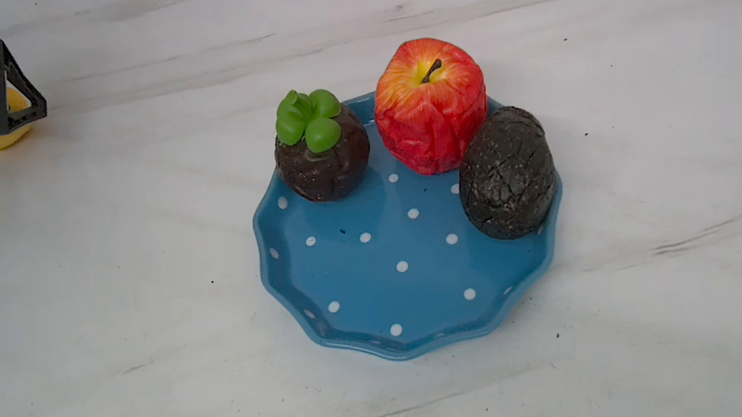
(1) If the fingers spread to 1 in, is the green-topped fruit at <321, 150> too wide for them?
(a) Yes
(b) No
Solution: (a)
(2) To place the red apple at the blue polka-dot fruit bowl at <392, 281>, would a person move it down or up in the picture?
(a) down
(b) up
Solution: (a)
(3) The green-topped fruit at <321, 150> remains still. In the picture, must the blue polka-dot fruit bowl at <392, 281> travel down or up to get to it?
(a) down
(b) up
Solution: (b)
